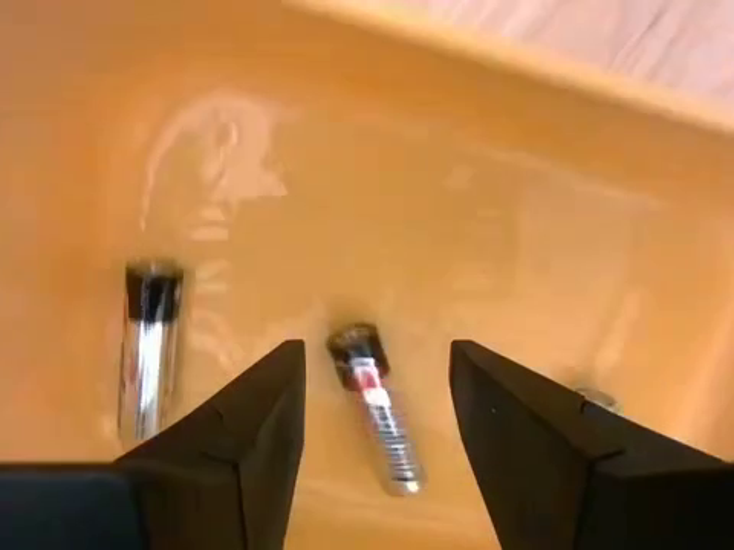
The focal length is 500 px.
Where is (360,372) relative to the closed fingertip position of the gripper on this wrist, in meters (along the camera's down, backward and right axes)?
(0.007, -0.029, -0.005)

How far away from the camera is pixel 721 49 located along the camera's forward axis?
0.428ft

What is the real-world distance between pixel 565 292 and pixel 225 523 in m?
0.116

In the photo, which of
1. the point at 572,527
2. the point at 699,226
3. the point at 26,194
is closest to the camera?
the point at 572,527

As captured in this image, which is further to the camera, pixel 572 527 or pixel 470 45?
pixel 470 45

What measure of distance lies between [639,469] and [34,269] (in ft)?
0.466

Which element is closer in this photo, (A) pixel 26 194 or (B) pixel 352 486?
(A) pixel 26 194

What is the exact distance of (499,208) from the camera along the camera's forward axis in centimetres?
13.6

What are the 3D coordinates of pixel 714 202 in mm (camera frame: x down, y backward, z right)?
(-20, -142, 95)

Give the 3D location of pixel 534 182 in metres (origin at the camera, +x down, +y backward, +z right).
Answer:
(-0.025, -0.135, 0.044)

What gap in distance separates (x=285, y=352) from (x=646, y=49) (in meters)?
0.116

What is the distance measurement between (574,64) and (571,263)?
0.052 m

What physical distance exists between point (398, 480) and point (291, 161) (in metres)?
0.098

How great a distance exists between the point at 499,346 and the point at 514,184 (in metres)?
0.046

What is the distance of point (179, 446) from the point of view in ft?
0.197

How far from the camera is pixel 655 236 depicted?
14.2 cm

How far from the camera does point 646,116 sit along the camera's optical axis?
0.439 feet

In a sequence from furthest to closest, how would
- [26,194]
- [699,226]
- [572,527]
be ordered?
1. [699,226]
2. [26,194]
3. [572,527]

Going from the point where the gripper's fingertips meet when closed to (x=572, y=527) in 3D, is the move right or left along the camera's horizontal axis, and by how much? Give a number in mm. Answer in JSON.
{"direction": "right", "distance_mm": 23}

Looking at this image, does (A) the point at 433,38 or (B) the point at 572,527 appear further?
(A) the point at 433,38

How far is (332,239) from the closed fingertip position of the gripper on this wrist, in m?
0.040

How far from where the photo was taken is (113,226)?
4.95 inches

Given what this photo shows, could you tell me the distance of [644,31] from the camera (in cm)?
12.7

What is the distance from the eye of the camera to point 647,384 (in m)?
0.155

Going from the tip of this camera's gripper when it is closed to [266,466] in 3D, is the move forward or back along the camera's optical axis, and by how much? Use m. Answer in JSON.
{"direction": "back", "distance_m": 0.035}

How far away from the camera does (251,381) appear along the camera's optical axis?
0.083 metres

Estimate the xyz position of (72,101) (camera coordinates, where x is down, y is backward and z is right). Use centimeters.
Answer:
(-4.3, -11.7, -7.2)
